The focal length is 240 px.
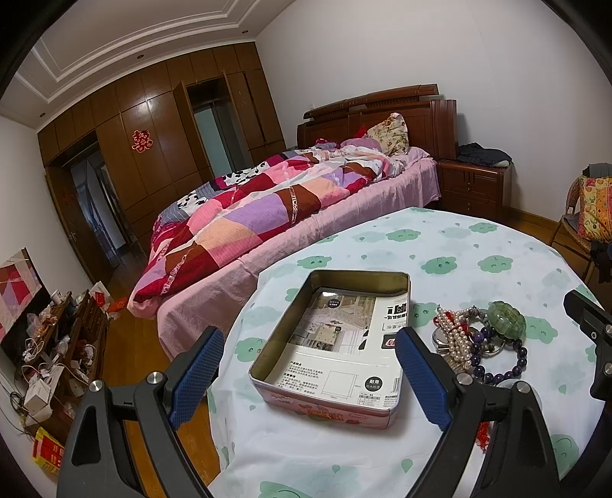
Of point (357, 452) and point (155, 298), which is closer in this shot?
point (357, 452)

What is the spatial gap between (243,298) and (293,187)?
0.610m

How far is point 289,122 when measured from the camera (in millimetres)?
3103

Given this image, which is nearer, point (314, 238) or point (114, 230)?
point (314, 238)

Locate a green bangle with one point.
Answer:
(504, 318)

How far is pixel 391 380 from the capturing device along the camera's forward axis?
8.80 inches

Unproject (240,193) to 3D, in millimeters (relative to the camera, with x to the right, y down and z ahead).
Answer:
(-368, -377, 1188)

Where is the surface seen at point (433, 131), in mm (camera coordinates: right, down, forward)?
(953, -1006, 1405)

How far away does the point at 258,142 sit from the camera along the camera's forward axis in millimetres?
3160

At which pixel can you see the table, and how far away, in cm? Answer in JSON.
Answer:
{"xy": [477, 245], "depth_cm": 36.1}

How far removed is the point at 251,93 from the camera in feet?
9.214

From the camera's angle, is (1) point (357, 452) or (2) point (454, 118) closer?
(1) point (357, 452)

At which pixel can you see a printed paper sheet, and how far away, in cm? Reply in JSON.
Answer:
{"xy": [344, 344], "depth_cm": 28.5}

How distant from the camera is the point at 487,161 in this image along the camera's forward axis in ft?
3.769

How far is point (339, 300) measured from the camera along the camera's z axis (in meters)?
0.355

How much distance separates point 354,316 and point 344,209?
2.834 ft

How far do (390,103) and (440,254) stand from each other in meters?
1.944

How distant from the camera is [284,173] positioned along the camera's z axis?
134.2 centimetres

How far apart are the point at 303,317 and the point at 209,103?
163.01 inches

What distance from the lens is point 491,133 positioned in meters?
1.180

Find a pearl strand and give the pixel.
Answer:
(453, 337)
